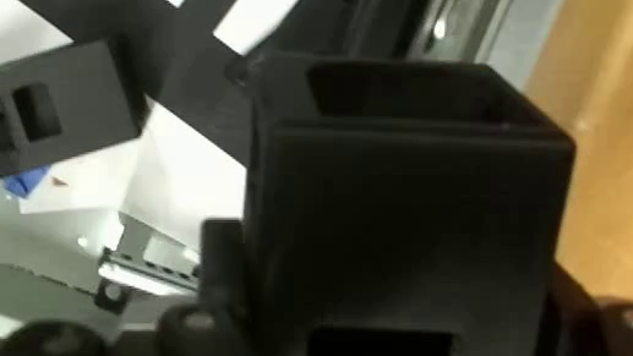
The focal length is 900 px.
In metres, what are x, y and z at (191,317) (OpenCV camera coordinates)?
(-0.018, 0.019, 0.125)

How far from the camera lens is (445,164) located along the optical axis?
128mm

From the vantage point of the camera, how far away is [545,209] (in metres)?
0.131

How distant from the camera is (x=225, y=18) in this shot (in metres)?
0.405

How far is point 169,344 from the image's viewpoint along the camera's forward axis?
0.119 metres

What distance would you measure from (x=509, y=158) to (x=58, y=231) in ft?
1.100

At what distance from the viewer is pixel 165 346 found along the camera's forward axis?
0.119m

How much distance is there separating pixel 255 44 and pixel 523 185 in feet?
0.955

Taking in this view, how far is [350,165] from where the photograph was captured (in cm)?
12.7

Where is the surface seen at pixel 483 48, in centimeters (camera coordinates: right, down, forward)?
(4.5, -3.6, 25.3)

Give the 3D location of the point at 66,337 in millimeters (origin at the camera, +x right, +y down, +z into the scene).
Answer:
(-33, 21, 116)

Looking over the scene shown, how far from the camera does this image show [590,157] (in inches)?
7.35

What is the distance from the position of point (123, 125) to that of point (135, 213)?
68 mm

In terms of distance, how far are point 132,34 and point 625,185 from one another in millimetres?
268

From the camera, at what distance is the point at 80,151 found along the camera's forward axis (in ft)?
1.217

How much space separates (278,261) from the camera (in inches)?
5.21
